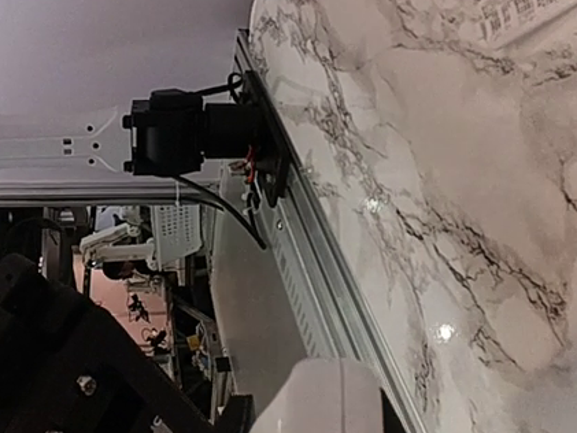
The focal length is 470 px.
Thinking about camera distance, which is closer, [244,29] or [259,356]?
[259,356]

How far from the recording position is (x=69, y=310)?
0.140 meters

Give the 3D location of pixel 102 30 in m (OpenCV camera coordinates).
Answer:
(-0.265, -0.257, 0.595)

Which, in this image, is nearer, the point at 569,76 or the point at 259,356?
the point at 569,76

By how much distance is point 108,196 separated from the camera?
77.4 centimetres

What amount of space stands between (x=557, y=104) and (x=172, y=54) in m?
0.601

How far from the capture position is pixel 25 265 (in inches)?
5.34

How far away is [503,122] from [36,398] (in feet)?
0.639

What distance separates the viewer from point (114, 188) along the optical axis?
2.542ft

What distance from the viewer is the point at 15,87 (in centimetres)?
61.4

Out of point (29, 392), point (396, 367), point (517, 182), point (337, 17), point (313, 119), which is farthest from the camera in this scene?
point (313, 119)

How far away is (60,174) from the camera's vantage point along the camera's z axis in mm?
746

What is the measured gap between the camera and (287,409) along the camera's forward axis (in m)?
0.063

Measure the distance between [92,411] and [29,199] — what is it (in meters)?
0.720

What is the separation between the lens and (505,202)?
0.580 feet

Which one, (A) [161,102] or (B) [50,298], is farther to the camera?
(A) [161,102]

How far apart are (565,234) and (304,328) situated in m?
0.296

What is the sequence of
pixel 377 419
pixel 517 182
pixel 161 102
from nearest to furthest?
pixel 377 419 < pixel 517 182 < pixel 161 102

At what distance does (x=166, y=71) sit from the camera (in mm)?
663

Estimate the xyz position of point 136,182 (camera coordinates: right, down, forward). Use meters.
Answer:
(-0.261, -0.055, 0.782)

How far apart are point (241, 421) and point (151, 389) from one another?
5.8 cm

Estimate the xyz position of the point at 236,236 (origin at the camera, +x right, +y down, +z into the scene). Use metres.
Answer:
(-0.078, 0.030, 0.711)

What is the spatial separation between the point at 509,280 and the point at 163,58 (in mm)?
603
